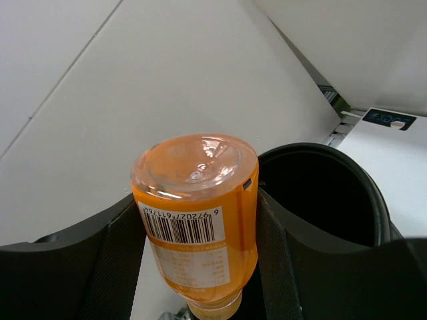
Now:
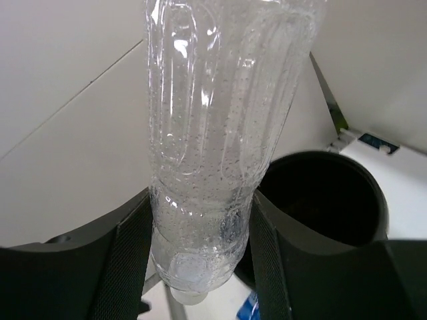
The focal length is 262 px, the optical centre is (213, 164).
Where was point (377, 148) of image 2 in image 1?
[388, 124]
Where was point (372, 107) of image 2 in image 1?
[369, 77]
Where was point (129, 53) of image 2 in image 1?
[65, 76]
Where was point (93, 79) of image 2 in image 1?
[31, 113]
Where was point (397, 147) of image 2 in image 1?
[413, 117]
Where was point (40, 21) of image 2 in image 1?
out of view
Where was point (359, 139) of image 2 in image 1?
[364, 117]
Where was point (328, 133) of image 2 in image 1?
[329, 119]
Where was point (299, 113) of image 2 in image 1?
[287, 103]
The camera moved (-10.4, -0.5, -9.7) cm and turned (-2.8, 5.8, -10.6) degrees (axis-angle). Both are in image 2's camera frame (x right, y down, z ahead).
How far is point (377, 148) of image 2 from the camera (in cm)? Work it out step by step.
Same point in image 1: (388, 124)
Lens distortion: small
With the camera's turn undone = (388, 124) rotated by (2.8, -5.8, 10.6) degrees = (358, 143)
Parallax in x = 358 − 377 = -19 px
Pixels from centre = 358 − 213 = 145 px
Depth = (focal length × move right − pixels from centre × move ahead) ÷ parallax = (262 × (-10.4) − 145 × (-9.7)) ÷ (-19) = (-2724.8 − (-1406.5)) ÷ (-19) = -1318.3 ÷ (-19) = 69.4 cm
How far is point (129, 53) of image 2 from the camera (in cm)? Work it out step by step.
Same point in image 1: (65, 76)
Lens distortion: small
With the camera's turn undone = (65, 76) rotated by (2.8, -5.8, 10.6) degrees = (46, 25)
Parallax in x = 46 − 129 = -83 px
Pixels from centre = 46 − 213 = -167 px
Depth = (focal length × move right − pixels from centre × move ahead) ÷ parallax = (262 × (-10.4) − (-167) × (-9.7)) ÷ (-83) = (-2724.8 − 1619.9) ÷ (-83) = -4344.7 ÷ (-83) = 52.3 cm
